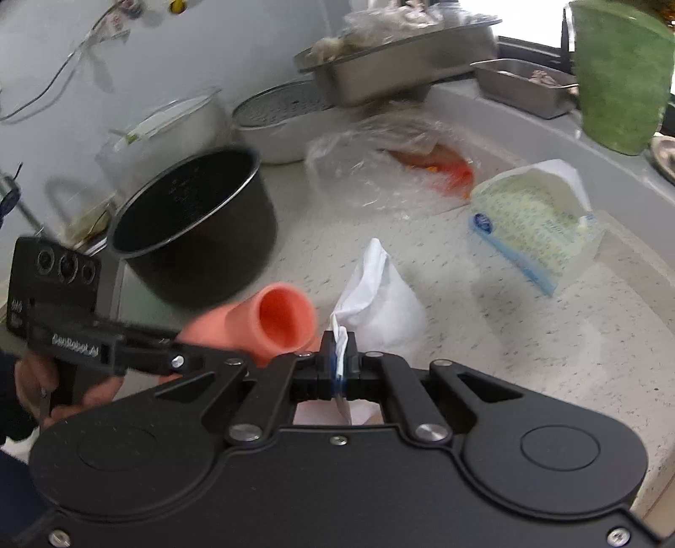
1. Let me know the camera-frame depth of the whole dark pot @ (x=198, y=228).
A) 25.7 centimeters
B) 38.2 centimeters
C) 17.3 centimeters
A
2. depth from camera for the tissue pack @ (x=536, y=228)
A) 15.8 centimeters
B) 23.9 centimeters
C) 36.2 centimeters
B
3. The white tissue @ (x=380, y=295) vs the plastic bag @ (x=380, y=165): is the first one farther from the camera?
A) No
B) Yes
A
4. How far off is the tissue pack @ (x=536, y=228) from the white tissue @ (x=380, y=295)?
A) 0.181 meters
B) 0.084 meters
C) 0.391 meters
A
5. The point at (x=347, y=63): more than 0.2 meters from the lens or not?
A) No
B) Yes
B
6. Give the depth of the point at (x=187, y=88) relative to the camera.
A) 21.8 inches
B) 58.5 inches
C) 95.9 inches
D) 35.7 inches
A
